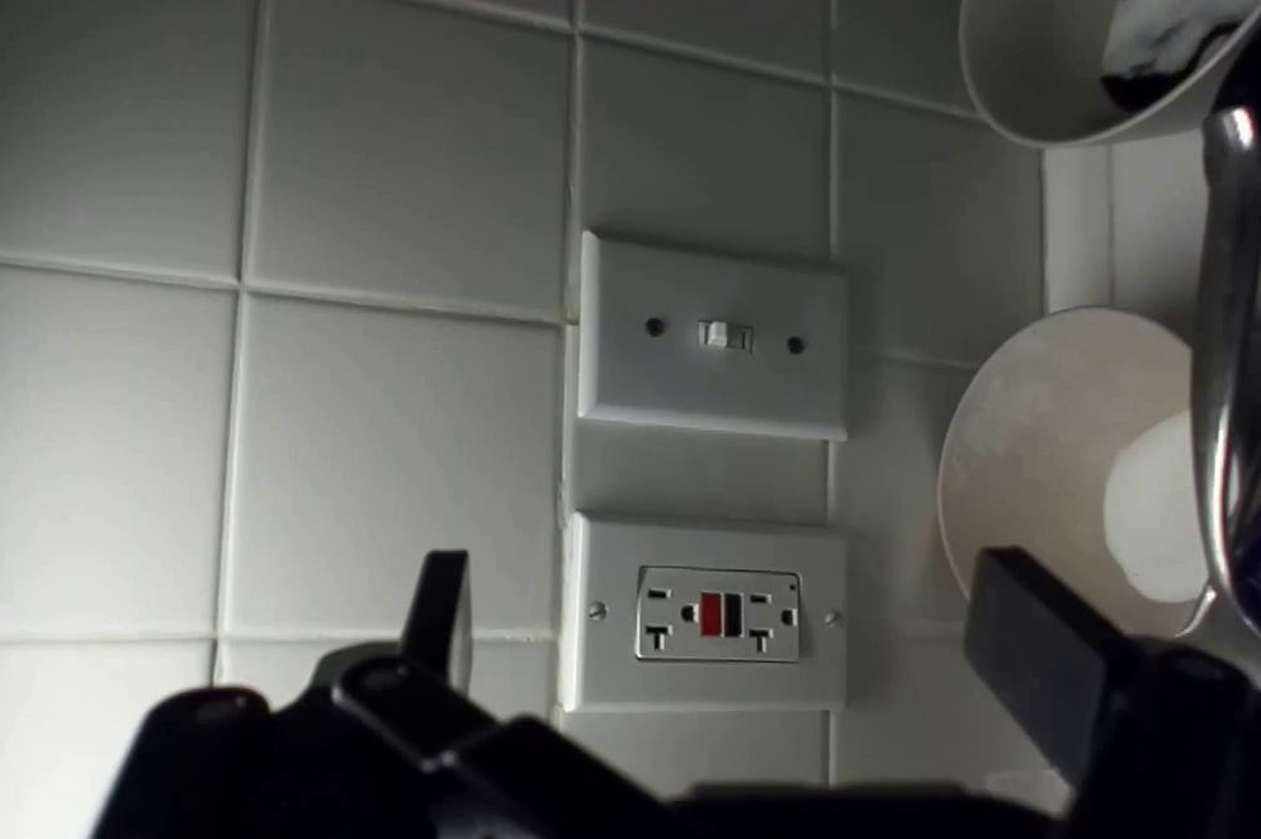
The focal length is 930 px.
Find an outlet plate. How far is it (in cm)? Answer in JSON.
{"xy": [703, 686], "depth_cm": 33.7}
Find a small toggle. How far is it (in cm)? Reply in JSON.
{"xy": [726, 335], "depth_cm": 35.2}
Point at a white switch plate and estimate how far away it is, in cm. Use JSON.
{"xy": [620, 369], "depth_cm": 33.6}
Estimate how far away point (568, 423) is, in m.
0.335
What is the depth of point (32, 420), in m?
0.278
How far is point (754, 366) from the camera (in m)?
0.356
